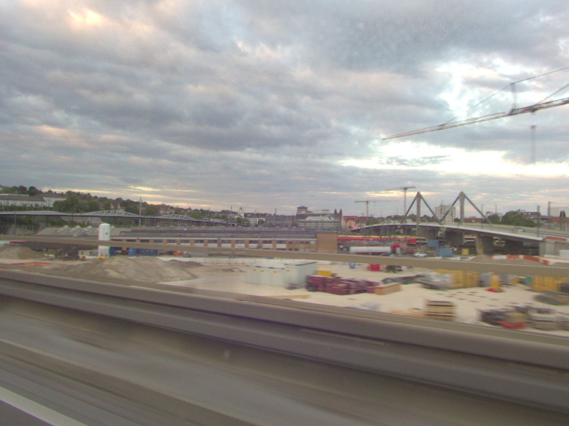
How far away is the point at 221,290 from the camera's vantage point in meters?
58.6

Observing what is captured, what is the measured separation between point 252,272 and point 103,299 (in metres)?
23.9

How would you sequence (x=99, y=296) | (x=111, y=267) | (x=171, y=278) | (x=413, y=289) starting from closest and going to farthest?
(x=99, y=296) → (x=413, y=289) → (x=111, y=267) → (x=171, y=278)

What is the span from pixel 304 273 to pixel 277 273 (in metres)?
4.27

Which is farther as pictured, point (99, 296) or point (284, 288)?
point (284, 288)

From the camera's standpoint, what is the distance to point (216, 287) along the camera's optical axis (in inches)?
2441

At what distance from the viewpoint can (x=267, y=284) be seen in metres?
64.3

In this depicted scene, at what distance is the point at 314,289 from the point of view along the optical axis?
58740 millimetres

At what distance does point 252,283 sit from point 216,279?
7417 millimetres

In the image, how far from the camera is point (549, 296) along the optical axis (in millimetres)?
45121

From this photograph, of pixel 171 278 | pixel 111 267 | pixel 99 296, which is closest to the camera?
pixel 99 296

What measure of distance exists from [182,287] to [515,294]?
44.7 m

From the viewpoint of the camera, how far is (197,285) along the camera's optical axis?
205ft

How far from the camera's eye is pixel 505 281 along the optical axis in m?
58.8

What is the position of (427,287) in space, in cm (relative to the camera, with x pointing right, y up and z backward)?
(1913, -961, -5466)

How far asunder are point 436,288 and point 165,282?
38500mm

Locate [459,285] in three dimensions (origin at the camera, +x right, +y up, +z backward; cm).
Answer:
(2343, -939, -5483)

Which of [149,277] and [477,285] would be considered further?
[149,277]

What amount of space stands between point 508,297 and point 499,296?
1.04 meters

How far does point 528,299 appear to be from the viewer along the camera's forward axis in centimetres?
4760

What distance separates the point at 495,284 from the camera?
174ft

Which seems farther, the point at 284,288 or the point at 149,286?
the point at 284,288

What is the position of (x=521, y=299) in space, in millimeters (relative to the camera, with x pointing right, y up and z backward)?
(27874, -9734, -48001)
